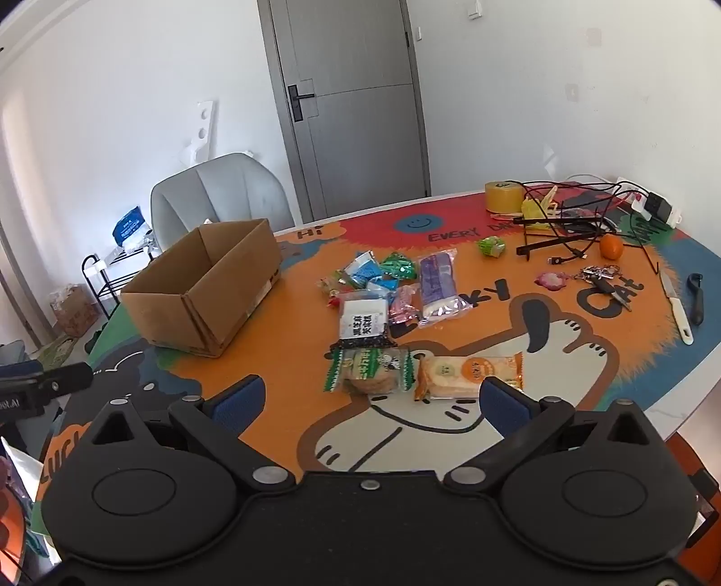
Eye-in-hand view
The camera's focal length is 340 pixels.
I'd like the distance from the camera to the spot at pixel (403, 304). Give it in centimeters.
Approximately 38 cm.

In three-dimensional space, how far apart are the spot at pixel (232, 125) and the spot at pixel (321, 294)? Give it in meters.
Just about 1.72 m.

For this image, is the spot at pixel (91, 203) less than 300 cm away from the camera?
Yes

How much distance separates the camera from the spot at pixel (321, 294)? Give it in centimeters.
Roughly 47 cm from the viewpoint.

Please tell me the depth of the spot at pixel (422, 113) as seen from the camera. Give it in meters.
The spot at pixel (422, 113) sits about 1.85 m away.

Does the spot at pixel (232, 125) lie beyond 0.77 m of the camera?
Yes

